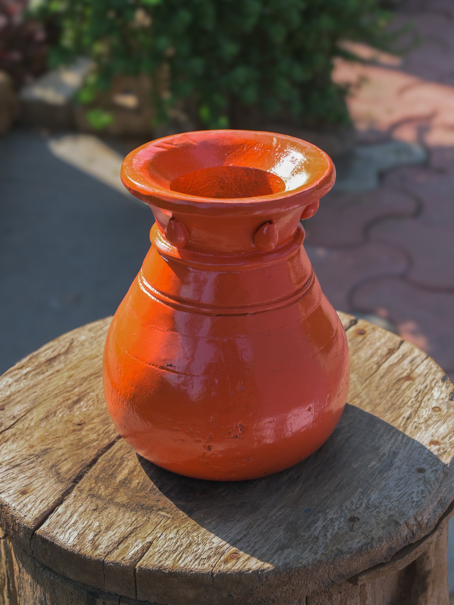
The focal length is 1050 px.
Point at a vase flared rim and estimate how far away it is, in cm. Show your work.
Pixel: (228, 166)
Endpoints: (121, 171), (333, 171)
Size in the image = 333 - 121 = 212 px
Real size ≈ 14.7 cm
Distance from the camera = focal length * real size / size in the image = 1050 * 14.7 / 212 = 72.8 cm
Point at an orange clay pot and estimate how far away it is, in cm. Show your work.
Pixel: (226, 309)
Endpoints: (224, 478), (229, 130)
Size in the image = sqrt((229 - 224)^2 + (478 - 130)^2) = 348 px
Real size ≈ 23.2 cm
Distance from the camera = focal length * real size / size in the image = 1050 * 23.2 / 348 = 70.0 cm
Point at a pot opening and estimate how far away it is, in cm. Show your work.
Pixel: (229, 182)
Endpoints: (171, 182), (284, 182)
Size in the image = 284 - 171 = 113 px
Real size ≈ 8.0 cm
Distance from the camera = focal length * real size / size in the image = 1050 * 8.0 / 113 = 74.3 cm
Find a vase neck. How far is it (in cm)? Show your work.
Pixel: (226, 231)
Endpoints: (155, 232), (300, 227)
Size in the image = sqrt((300 - 155)^2 + (232 - 227)^2) = 145 px
Real size ≈ 9.2 cm
Distance from the camera = focal length * real size / size in the image = 1050 * 9.2 / 145 = 66.6 cm
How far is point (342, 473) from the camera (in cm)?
75.1
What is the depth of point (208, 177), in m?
0.74
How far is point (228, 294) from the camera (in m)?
0.69
